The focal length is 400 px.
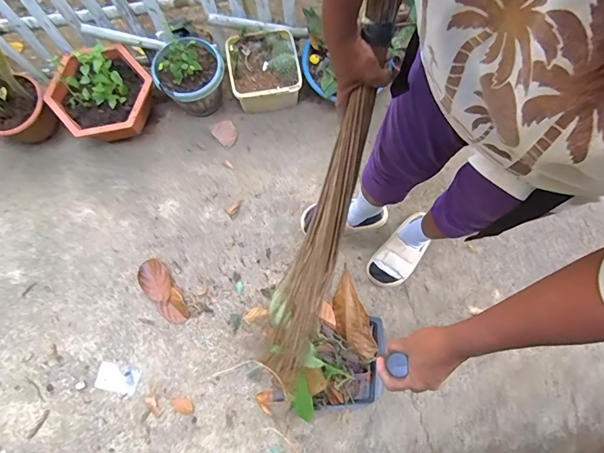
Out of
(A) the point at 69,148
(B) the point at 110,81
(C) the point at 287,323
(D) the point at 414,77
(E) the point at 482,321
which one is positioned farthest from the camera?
(A) the point at 69,148

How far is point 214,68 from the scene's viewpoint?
1.114 metres

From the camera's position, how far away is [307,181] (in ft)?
3.820

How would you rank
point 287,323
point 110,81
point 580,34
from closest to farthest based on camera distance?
point 580,34
point 287,323
point 110,81

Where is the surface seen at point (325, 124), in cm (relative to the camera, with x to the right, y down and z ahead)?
(7.0, -30.3, 120.9)

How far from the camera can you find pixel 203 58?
1108 millimetres

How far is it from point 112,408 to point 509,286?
1087 millimetres

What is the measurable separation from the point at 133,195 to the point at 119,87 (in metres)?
0.286

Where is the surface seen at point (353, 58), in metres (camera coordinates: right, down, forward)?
(0.063, -0.203, 0.496)

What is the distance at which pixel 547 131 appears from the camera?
0.236 meters

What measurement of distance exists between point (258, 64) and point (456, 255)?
0.759 meters

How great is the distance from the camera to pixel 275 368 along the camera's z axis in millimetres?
988

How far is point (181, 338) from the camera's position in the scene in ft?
3.492

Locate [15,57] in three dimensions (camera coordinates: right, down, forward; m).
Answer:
(-0.756, -0.444, 1.098)

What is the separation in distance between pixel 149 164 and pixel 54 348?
0.551 m

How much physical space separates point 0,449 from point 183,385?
1.545 feet

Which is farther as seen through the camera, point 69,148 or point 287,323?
point 69,148

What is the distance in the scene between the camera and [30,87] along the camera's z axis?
1.099 meters

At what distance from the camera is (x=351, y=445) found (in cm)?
98.7

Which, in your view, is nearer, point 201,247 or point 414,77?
point 414,77

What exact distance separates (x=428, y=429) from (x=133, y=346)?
792 millimetres

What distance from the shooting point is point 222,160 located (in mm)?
1173

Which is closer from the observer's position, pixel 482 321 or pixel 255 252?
pixel 482 321
